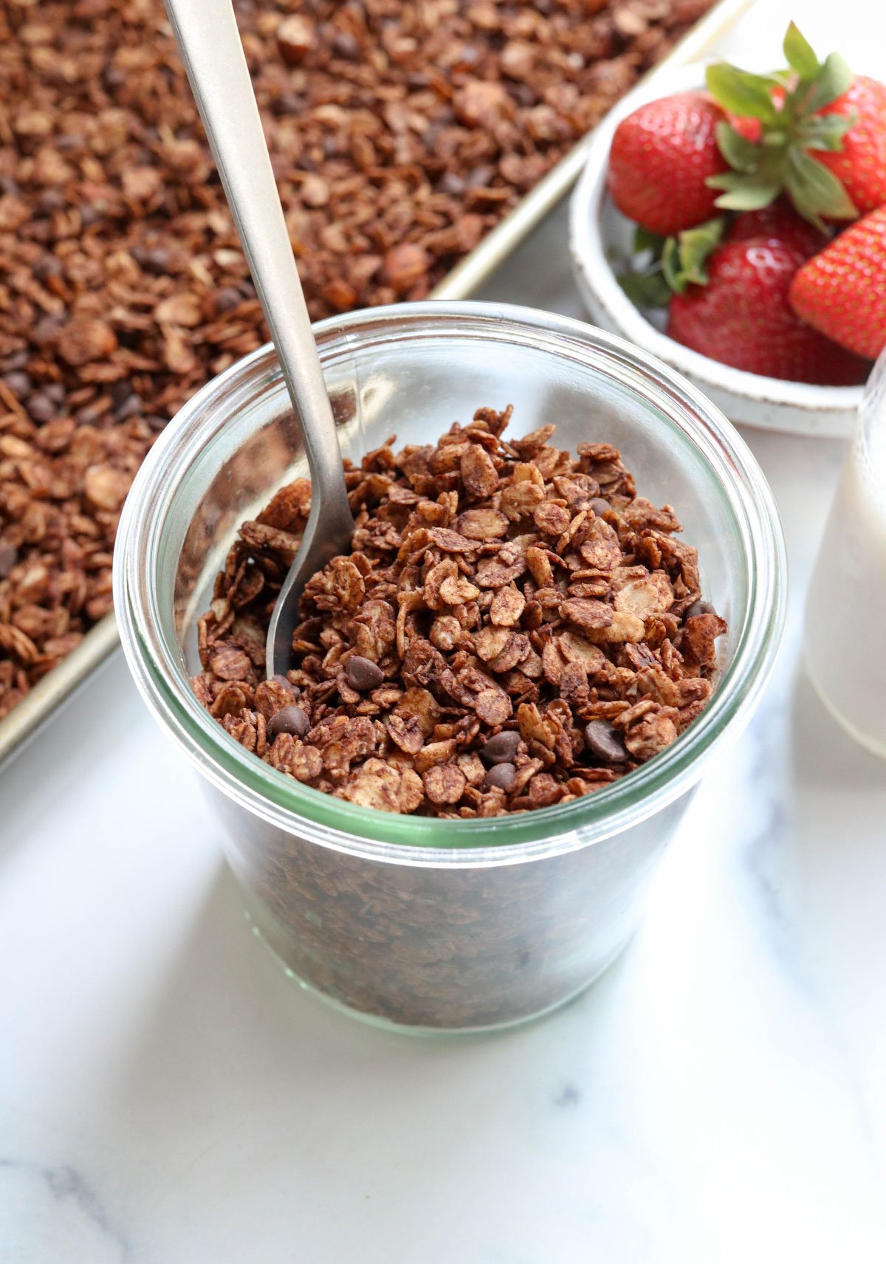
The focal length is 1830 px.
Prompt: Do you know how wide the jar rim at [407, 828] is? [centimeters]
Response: 10.6 cm.

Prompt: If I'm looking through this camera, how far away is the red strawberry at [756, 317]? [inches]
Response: 15.6 in.

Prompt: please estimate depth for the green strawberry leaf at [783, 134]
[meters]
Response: 0.393 m.

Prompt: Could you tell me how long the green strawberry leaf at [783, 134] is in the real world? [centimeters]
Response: 4.0 cm.

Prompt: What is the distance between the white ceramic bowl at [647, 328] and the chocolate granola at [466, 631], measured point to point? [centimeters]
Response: 11.9 cm.

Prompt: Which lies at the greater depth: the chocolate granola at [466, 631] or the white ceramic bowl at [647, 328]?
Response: The white ceramic bowl.

